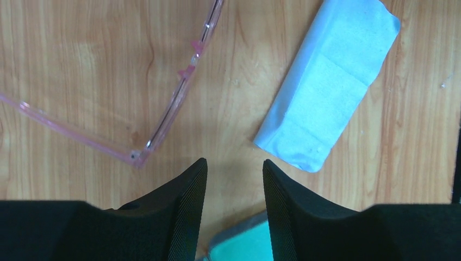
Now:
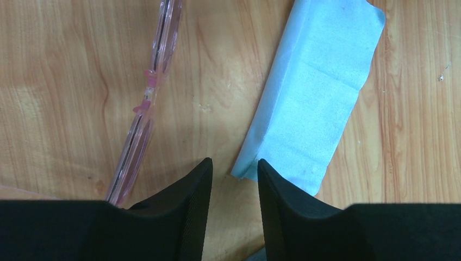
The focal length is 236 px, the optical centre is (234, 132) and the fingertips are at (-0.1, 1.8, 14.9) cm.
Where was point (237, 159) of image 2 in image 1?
[259, 130]
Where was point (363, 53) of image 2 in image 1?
[376, 54]
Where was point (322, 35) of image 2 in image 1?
[343, 33]
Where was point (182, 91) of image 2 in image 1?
[216, 64]
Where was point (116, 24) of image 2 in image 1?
[168, 0]
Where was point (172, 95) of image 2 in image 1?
[207, 67]
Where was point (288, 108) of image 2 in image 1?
[305, 93]
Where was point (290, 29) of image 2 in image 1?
[316, 24]
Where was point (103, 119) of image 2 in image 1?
[146, 80]
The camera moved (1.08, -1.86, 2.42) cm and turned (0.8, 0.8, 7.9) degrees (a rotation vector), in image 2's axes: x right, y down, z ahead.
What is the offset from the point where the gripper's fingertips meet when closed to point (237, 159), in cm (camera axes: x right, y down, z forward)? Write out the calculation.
Match in image 1: (259, 130)
Lens distortion: small
Without the rotation = (259, 130) rotated by (-0.8, -0.8, -7.9) degrees = (255, 130)
Parallax in y = 130 - 159 = -29 px
Pixels from centre = 130 - 132 = -2 px
Depth = (focal length × move down - pixels from centre × move ahead) / parallax = (236 × (-1.86) - (-2) × 2.42) / (-29) = (-438.96 - (-4.84)) / (-29) = -434.12 / (-29) = 15.0 cm
Right of the camera = (x - centre x) × depth / focal length = (237 - 234) × 15.0 / 236 = 0.2 cm
Down from the camera = (y - centre y) × depth / focal length = (159 - 132) × 15.0 / 236 = 1.7 cm
Offset = (right, down, depth) - fingertips = (0.2, 1.7, 15.0) - (-0.1, 1.8, 14.9) = (0.3, -0.1, 0.1) cm
Between the fingers? yes
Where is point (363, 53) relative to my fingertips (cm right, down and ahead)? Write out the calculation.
Match in image 1: (376, 54)
Lens distortion: small
Without the rotation = (376, 54) rotated by (-0.8, -0.8, -7.9) degrees = (359, 40)
Parallax in y = 40 - 53 = -13 px
Pixels from centre = 40 - 132 = -92 px
Depth = (focal length × move down - pixels from centre × move ahead) / parallax = (236 × (-1.86) - (-92) × 2.42) / (-13) = (-438.96 - (-222.64)) / (-13) = -216.32 / (-13) = 16.6 cm
Right of the camera ≈ 9.2 cm
Down from the camera ≈ -5.7 cm
Offset = (right, down, depth) - fingertips = (9.2, -5.7, 16.6) - (-0.1, 1.8, 14.9) = (9.3, -7.5, 1.7) cm
Between the fingers? no
